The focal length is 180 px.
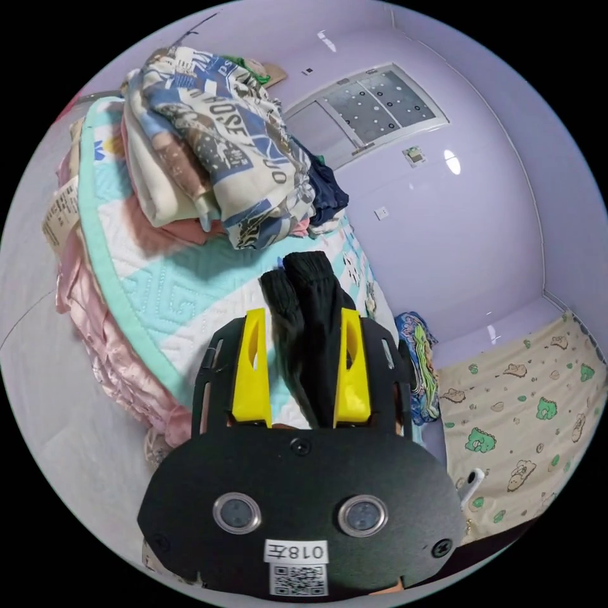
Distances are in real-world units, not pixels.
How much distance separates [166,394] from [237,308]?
13.0 cm

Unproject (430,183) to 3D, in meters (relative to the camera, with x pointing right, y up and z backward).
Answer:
(1.173, 1.165, -1.164)

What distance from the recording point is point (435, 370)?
152.6cm

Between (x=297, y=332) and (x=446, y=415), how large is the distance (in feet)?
5.784

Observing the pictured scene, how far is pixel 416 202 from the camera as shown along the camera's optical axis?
130.4 centimetres

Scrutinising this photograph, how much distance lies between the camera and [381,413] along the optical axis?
2.39 inches

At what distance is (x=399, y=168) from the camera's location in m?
1.204

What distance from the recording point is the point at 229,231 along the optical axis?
13.1 cm

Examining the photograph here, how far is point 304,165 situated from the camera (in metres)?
0.196

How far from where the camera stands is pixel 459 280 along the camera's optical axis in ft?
4.832

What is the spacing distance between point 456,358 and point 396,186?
1.904m

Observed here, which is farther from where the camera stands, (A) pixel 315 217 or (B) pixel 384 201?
(B) pixel 384 201

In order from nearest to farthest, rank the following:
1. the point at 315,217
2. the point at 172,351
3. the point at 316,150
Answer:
the point at 172,351 < the point at 315,217 < the point at 316,150

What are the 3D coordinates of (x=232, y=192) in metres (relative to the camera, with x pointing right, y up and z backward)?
(-0.051, 0.082, -0.103)

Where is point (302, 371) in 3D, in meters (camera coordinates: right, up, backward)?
(-0.004, -0.083, -0.230)

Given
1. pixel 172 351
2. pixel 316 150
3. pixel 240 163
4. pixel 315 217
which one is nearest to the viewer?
pixel 240 163

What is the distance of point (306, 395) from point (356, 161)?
6.248 ft

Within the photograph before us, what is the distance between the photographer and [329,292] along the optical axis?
0.286m

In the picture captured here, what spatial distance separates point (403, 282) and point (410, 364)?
0.975 m

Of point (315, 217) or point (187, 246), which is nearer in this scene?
point (187, 246)

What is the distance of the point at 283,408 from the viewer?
20.7 cm

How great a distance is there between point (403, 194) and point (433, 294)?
1.073 meters

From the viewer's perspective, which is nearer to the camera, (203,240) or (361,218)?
(203,240)
